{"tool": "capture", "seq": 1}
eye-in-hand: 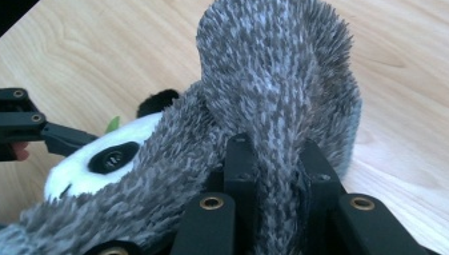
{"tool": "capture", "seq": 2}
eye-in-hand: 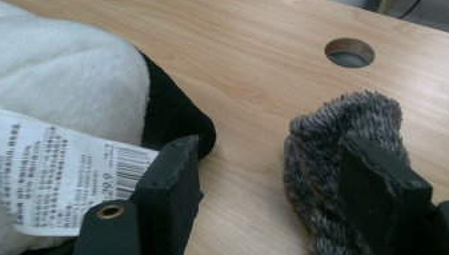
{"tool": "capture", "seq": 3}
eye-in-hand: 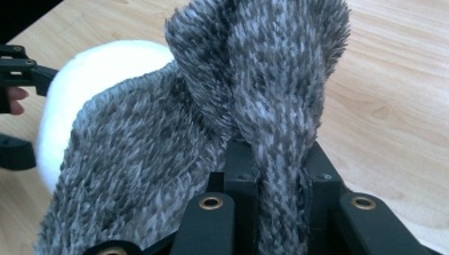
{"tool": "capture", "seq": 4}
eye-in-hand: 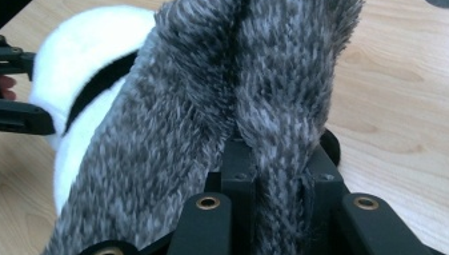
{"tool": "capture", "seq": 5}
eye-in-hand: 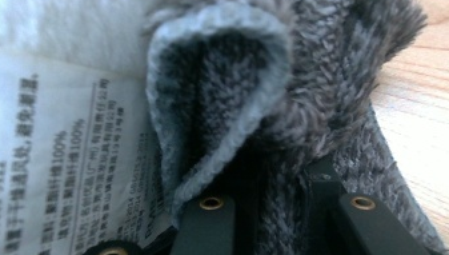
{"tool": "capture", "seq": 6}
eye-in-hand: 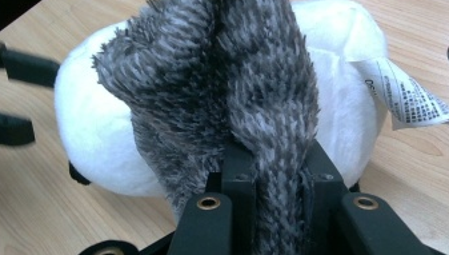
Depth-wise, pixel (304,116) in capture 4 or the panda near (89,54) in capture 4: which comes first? Pixel (304,116) in capture 4.
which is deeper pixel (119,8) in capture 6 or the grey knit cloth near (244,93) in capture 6 Pixel (119,8) in capture 6.
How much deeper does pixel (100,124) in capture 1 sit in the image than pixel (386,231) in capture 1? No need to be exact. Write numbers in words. Twenty-three centimetres.
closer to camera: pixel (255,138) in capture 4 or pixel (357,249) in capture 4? Pixel (357,249) in capture 4.
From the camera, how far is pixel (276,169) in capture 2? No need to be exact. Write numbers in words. Twenty-one centimetres.
